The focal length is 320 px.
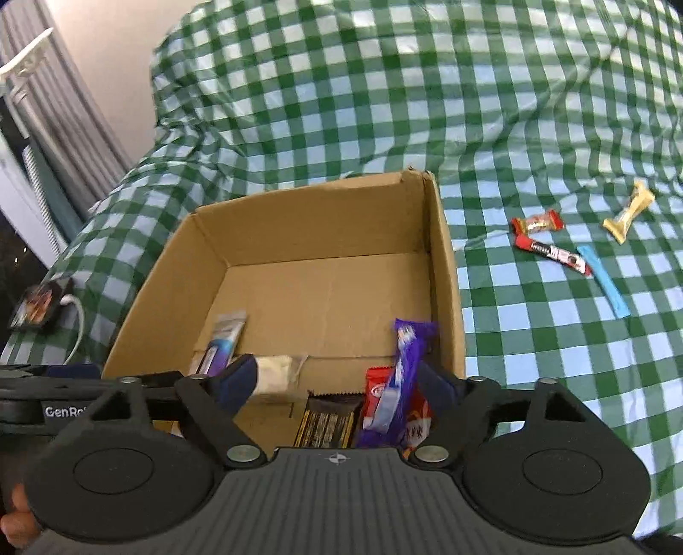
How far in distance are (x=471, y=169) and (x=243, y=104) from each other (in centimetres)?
39.5

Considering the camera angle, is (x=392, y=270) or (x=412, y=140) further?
(x=412, y=140)

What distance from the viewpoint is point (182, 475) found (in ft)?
0.150

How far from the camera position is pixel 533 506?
3.6 cm

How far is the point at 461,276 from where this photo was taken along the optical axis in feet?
1.101

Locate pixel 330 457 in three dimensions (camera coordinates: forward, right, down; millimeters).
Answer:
(56, -1, 34)

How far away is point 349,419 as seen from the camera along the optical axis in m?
0.227

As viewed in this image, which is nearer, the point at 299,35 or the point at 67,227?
the point at 299,35

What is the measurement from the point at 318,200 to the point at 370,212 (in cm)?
5.3

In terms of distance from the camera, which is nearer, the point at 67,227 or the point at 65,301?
the point at 65,301

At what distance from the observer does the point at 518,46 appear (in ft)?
1.088

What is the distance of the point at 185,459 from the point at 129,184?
0.534 m

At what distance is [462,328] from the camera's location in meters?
0.165

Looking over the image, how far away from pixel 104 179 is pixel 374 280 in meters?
0.862

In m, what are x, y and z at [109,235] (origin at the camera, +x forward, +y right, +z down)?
(0.352, -0.312, -0.069)

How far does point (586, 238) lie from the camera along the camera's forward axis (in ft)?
1.005

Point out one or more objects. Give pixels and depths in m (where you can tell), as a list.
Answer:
- red-black bar (553,253): 0.307 m
- pouch (222,341): 0.290 m
- blue stick (602,280): 0.266 m
- red packet (376,392)
- purple bar (401,384): 0.219 m
- dark bar (331,420): 0.229 m

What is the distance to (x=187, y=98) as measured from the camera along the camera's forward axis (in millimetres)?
487
